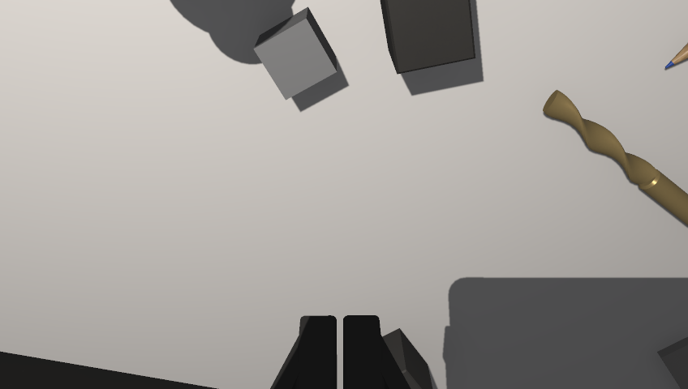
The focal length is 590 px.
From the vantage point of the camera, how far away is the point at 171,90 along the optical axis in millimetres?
292

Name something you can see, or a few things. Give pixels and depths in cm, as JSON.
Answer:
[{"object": "block", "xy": [427, 32], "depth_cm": 23.9}, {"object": "cube", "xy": [296, 53], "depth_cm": 25.8}]

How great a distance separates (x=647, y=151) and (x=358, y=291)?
0.582ft

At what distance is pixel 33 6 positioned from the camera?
271 mm

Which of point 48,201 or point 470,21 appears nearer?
point 470,21

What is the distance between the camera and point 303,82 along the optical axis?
26.4 centimetres

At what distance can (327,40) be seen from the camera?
0.282 metres

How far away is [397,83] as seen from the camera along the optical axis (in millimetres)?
293

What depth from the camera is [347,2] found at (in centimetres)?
27.4

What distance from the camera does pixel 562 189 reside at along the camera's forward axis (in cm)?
32.3

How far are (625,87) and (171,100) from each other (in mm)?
228

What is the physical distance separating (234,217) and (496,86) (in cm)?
15.6

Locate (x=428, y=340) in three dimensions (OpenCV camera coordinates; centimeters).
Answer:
(5.4, 9.3, 37.2)

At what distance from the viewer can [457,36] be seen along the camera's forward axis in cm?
24.0

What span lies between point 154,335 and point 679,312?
1.070 ft

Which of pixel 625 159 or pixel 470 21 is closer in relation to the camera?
pixel 470 21

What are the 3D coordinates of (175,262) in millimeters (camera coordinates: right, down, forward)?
(-97, 39, 339)
